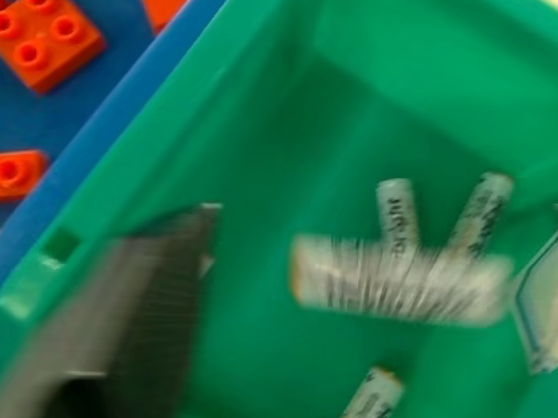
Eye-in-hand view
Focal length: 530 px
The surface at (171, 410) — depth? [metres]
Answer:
0.075 m
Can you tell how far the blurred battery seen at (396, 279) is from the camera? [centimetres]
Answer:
17.4 cm
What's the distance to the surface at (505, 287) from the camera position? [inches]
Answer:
6.8 in
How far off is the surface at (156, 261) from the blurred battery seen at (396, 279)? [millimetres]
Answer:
117 mm
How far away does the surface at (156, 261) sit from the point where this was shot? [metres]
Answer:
0.072 m
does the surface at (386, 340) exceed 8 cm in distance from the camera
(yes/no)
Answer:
Yes
